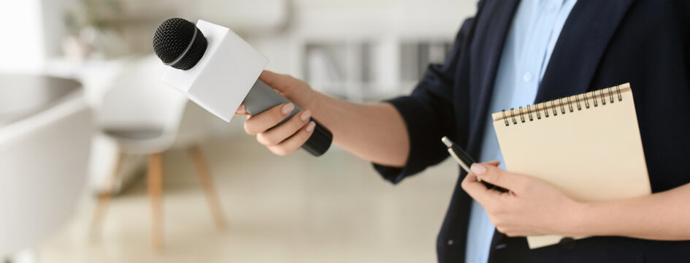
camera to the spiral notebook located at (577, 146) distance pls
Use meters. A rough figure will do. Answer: 0.94
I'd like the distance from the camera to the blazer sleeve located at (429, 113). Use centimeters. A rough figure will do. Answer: 125
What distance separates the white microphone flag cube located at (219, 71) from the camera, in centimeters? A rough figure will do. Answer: 84
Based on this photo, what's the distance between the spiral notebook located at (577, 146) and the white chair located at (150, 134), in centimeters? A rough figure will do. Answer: 222
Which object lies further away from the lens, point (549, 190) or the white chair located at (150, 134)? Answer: white chair located at (150, 134)
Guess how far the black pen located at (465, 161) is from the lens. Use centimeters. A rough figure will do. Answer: 95
